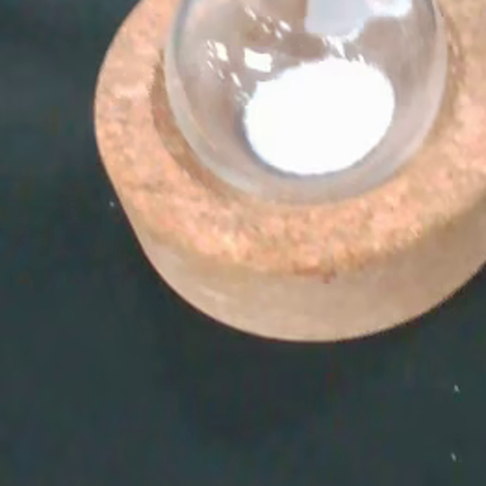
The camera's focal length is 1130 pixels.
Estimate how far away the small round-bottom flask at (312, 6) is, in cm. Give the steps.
Actual span ~ 4.3 cm
Opposite edges: (180, 6), (433, 6)
Apparent span = 433 - 180 = 253 px
Distance from the camera = focal length * actual span / apparent span = 1130 * 4.3 / 253 = 19.2 cm
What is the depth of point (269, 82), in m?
0.192
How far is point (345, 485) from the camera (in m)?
0.197
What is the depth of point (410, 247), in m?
0.188
